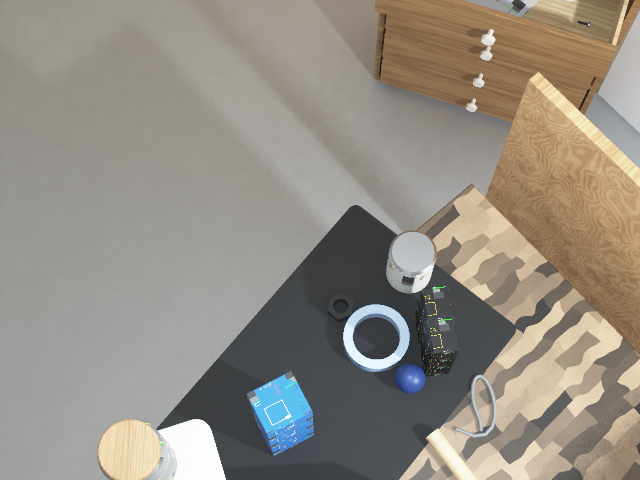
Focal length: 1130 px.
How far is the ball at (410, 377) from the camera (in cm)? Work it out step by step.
Real size ≈ 4.6 cm
Endpoints: (410, 363), (410, 393)
Size in the image = 393 - 363 = 30 px
Distance from the camera = focal length · real size / size in the image = 1130 · 4.6 / 30 = 173.3 cm
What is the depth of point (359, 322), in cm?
182.7
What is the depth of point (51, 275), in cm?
271.7
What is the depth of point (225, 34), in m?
2.925
